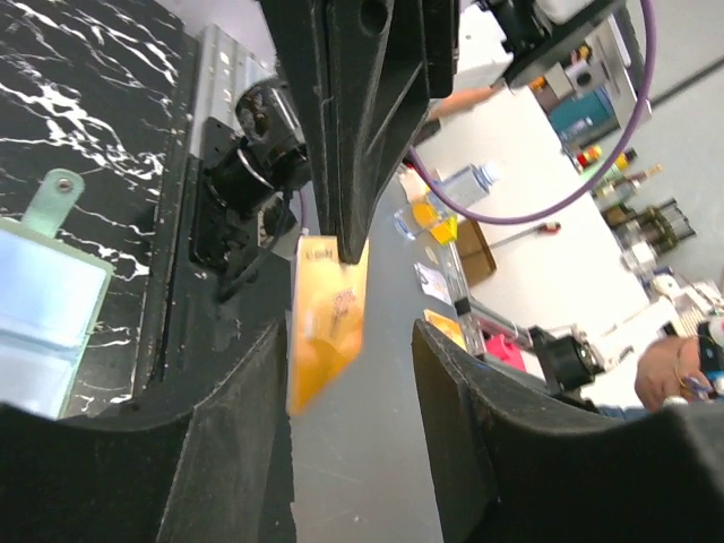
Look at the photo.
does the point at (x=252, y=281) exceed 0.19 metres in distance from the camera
Yes
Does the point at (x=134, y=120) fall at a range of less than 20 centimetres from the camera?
No
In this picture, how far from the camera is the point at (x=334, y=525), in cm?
In camera coordinates, the point at (x=334, y=525) has a depth of 37.4 centimetres.
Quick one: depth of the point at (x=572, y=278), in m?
The camera is separated from the point at (x=572, y=278) by 2.215 metres.
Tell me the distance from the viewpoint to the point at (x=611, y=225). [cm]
The point at (x=611, y=225) appears at a camera distance of 229.9 centimetres.
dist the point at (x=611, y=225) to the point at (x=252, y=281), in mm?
The segment joining the point at (x=611, y=225) and the point at (x=252, y=281) has a length of 2374 millimetres.
